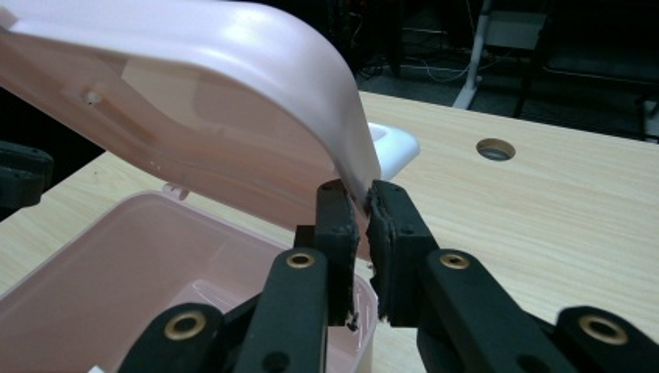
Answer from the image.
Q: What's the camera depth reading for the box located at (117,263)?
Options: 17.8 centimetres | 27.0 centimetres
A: 27.0 centimetres
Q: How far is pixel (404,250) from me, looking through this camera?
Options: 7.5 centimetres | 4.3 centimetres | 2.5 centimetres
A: 7.5 centimetres
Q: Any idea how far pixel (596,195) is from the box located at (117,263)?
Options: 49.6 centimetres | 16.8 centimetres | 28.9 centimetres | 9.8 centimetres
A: 49.6 centimetres
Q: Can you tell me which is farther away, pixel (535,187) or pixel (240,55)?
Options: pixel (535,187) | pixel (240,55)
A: pixel (535,187)
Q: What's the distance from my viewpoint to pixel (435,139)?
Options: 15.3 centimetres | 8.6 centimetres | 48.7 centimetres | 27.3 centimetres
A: 48.7 centimetres
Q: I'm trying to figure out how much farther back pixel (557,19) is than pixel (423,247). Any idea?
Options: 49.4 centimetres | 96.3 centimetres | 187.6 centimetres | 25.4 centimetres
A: 96.3 centimetres
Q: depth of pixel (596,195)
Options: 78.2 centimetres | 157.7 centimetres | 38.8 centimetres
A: 38.8 centimetres
